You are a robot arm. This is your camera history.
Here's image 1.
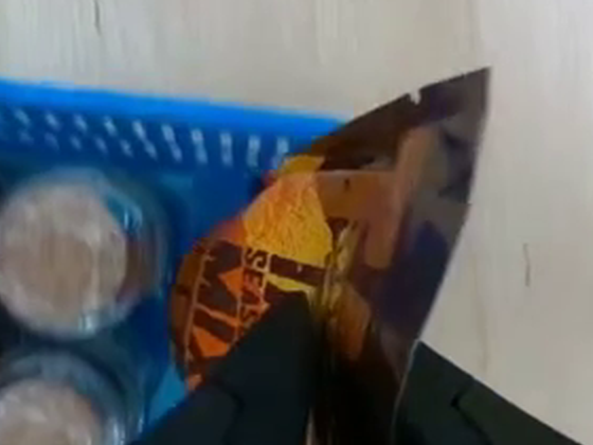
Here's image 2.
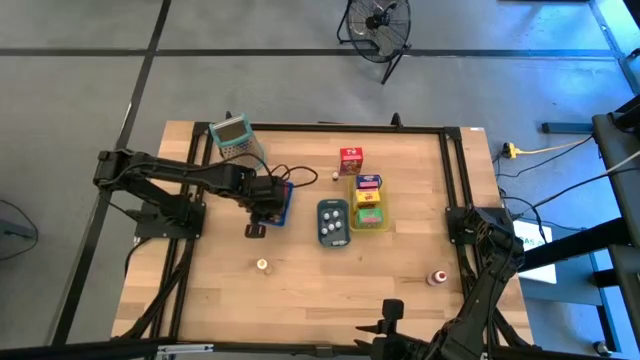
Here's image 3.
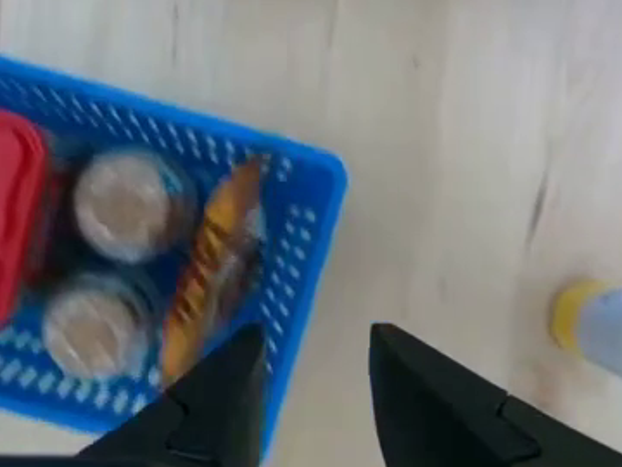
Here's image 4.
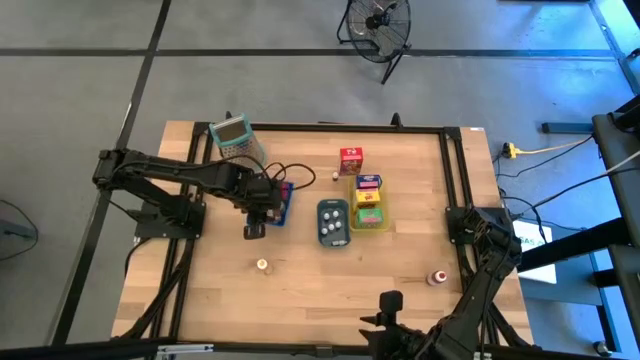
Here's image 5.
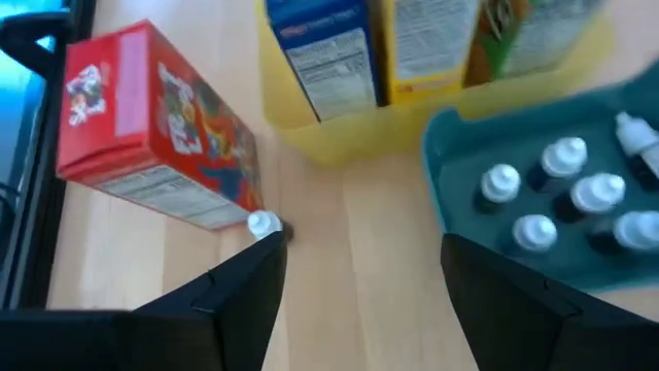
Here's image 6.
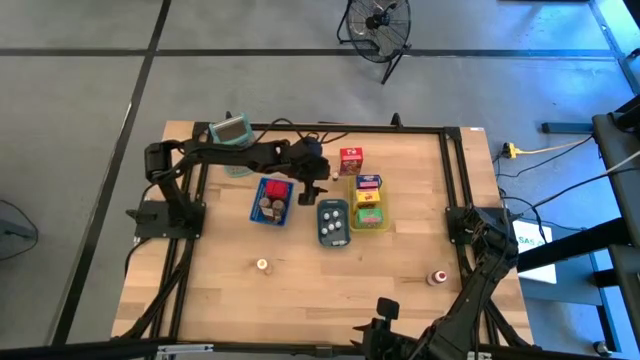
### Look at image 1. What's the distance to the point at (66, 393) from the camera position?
149 millimetres, roughly.

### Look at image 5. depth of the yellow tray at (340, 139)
Roughly 207 millimetres.

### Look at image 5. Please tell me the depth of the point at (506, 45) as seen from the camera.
Estimated at 172 millimetres.

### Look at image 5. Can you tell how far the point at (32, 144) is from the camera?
Maybe 287 millimetres.

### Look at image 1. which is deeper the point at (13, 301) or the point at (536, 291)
I think the point at (536, 291).

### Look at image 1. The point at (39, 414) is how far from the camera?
149 millimetres, roughly.

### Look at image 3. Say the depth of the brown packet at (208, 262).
The brown packet at (208, 262) sits about 179 millimetres away.

